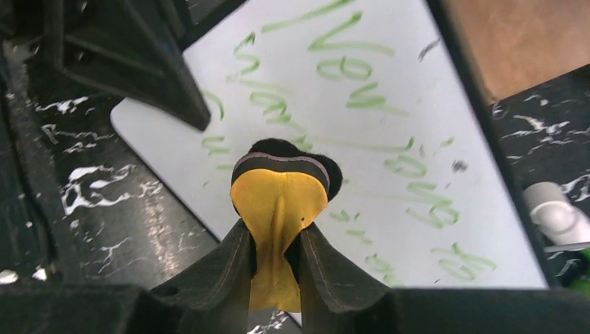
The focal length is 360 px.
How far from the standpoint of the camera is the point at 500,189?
0.546 ft

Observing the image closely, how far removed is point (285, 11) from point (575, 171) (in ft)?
1.350

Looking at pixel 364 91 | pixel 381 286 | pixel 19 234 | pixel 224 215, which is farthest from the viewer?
pixel 19 234

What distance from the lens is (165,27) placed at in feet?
0.550

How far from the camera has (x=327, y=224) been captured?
8.27 inches

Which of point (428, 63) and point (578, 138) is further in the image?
point (578, 138)

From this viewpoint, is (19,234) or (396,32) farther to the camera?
(19,234)

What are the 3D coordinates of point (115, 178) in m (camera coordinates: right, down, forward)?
(-0.168, 0.011, 0.324)

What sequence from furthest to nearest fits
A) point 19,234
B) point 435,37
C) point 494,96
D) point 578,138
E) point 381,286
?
point 578,138
point 494,96
point 19,234
point 435,37
point 381,286

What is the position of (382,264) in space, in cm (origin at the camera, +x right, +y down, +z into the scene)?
(5.1, 5.7, 20.9)

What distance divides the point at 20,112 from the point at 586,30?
22.94 inches

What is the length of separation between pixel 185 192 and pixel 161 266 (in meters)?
0.115

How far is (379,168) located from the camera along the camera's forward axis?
177 mm

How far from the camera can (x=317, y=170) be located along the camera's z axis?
0.125m

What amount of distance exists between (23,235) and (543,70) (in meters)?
0.545

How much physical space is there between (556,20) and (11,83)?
55.3cm

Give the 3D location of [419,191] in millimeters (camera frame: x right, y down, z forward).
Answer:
(61, 12, 176)

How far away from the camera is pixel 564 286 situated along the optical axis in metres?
0.394

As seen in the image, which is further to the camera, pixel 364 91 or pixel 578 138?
pixel 578 138

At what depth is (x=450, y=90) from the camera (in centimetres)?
14.6

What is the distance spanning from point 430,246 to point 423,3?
120 millimetres

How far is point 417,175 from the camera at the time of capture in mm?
172

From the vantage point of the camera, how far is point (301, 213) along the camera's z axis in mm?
122
